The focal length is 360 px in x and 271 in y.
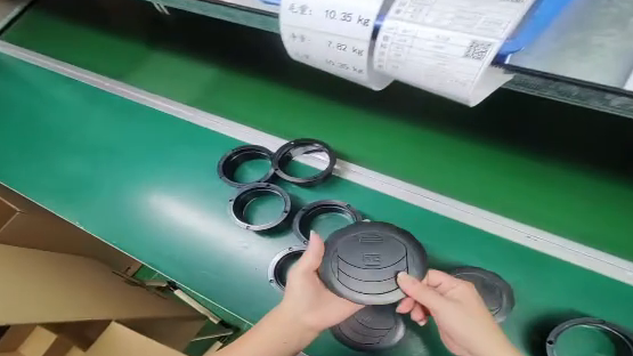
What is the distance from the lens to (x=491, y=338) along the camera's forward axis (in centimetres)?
31.5

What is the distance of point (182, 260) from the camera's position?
2.256ft

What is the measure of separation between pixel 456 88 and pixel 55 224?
1045mm

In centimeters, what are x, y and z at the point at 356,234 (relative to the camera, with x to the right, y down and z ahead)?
(4.4, 8.2, 39.0)

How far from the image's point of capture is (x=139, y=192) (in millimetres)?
806

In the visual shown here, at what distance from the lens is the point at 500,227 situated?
643 mm

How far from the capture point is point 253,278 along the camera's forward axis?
632 millimetres

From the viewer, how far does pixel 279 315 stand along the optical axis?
0.347 metres

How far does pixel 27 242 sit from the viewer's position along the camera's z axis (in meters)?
0.926

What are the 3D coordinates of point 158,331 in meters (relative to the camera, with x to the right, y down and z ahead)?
(-0.415, 0.530, 0.844)

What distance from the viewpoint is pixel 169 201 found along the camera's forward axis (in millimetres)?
772

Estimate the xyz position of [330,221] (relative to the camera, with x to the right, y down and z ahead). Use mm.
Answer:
(24, 104, 640)

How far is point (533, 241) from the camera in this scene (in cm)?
62.0
